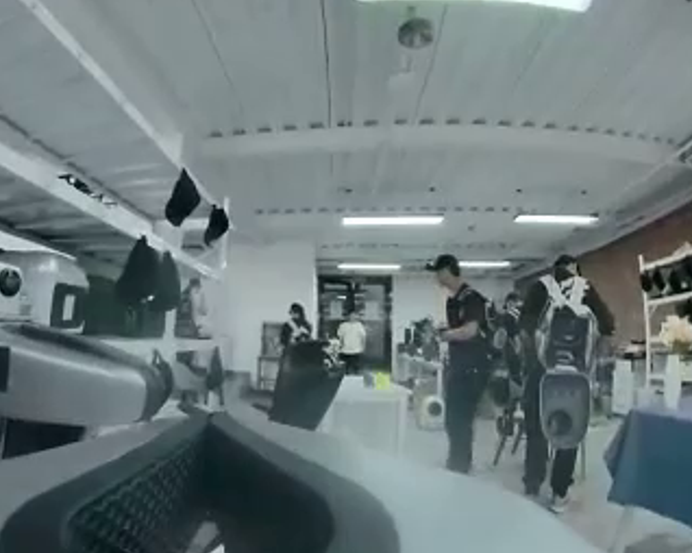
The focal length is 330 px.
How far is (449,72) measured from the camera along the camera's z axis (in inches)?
86.97

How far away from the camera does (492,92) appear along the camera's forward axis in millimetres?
2420

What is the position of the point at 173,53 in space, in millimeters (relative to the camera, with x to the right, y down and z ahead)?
(-1062, -1530, 1717)

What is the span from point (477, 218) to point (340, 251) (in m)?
2.06

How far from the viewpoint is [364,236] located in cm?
529.6

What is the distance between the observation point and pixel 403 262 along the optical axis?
5293mm

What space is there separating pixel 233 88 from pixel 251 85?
13.9 cm

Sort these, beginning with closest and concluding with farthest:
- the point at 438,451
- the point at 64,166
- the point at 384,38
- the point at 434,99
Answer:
the point at 64,166
the point at 384,38
the point at 434,99
the point at 438,451

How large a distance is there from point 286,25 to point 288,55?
0.26 metres

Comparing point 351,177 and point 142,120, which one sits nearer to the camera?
point 142,120

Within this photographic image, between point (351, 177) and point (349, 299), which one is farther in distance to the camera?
point (349, 299)

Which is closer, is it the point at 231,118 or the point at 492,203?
the point at 231,118

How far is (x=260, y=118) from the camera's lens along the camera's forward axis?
2598 mm

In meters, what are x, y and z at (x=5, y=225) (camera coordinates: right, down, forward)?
(-1.318, -0.189, 0.831)

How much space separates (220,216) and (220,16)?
1.24 meters

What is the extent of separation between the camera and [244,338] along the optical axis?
5028mm

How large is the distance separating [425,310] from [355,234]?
1.61 m

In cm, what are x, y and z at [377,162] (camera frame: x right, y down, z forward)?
(34.9, -112.5, 329.8)

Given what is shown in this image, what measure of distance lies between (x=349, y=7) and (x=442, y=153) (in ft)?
6.24

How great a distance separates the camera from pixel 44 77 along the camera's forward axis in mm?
628

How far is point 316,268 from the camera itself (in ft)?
16.83

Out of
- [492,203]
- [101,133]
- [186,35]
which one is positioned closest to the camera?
[101,133]

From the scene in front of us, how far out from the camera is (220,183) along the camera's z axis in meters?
3.63
